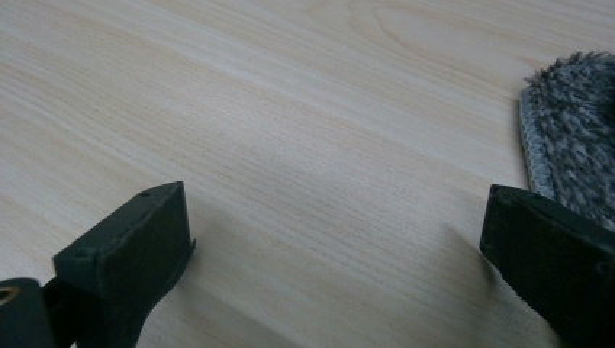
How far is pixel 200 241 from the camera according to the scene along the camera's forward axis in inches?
3.96

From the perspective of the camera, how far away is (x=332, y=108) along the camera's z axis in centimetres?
12.6

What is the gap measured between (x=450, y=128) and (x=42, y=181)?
15.0cm

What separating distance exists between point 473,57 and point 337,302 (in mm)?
123

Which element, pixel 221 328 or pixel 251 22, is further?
pixel 251 22

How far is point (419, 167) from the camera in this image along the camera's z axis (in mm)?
115

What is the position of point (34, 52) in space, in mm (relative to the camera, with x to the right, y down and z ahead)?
(-119, -53, 137)

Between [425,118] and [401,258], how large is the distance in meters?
0.058

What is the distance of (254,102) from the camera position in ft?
0.415

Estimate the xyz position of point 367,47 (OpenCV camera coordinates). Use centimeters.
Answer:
(2.8, -5.8, 14.3)

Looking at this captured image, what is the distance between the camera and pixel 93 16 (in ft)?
0.489

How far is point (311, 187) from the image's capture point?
0.110m

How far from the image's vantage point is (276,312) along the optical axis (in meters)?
0.091

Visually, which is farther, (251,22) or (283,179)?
(251,22)

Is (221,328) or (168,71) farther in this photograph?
(168,71)

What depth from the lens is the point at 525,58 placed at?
0.467 ft

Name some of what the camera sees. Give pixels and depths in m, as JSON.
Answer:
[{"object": "grey fuzzy cloth", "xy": [578, 145], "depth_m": 0.106}]

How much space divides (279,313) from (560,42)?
174 millimetres
